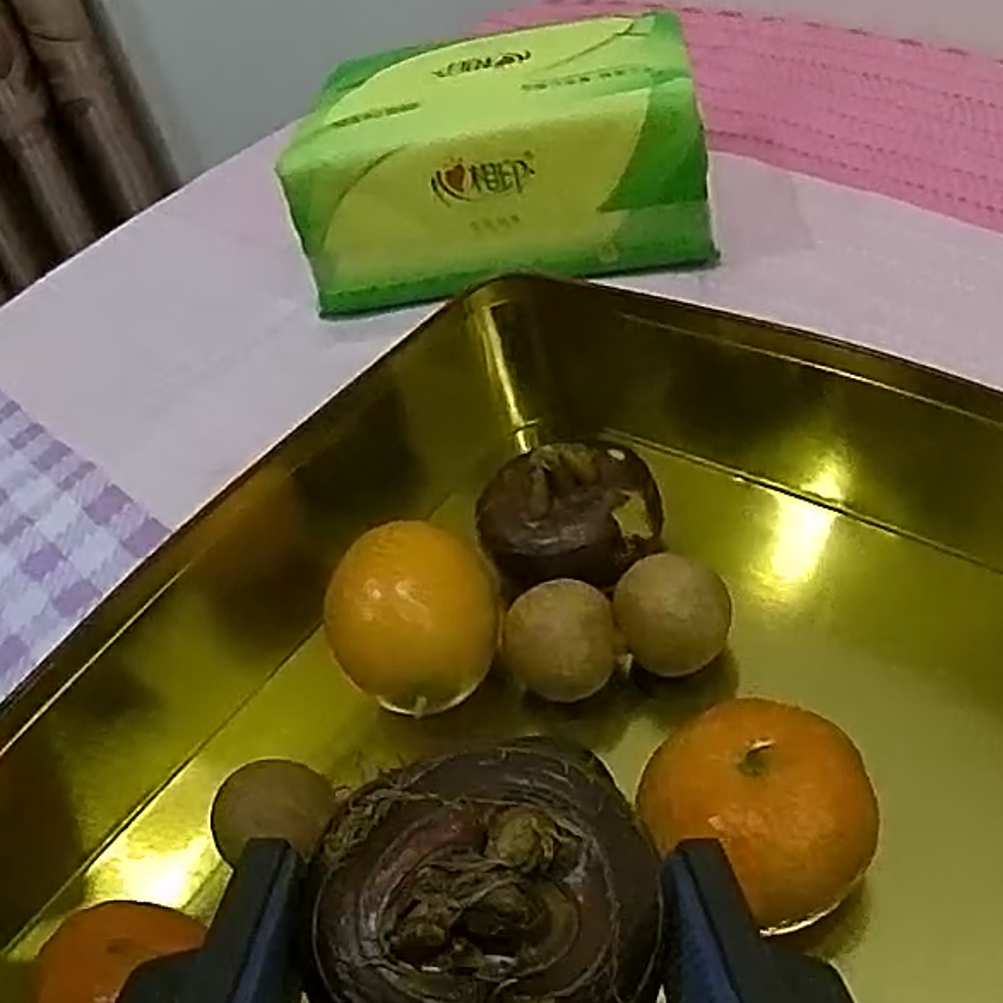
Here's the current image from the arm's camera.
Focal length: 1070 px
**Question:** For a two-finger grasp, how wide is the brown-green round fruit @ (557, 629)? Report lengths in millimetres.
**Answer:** about 23 mm

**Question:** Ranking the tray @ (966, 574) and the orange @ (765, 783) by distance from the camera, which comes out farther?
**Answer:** the tray

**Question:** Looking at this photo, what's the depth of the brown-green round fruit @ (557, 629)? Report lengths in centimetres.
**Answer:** about 20.8 cm

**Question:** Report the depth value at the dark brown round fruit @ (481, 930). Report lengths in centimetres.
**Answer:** about 10.3 cm

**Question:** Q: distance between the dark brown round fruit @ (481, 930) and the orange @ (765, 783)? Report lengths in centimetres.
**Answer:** about 7.4 cm

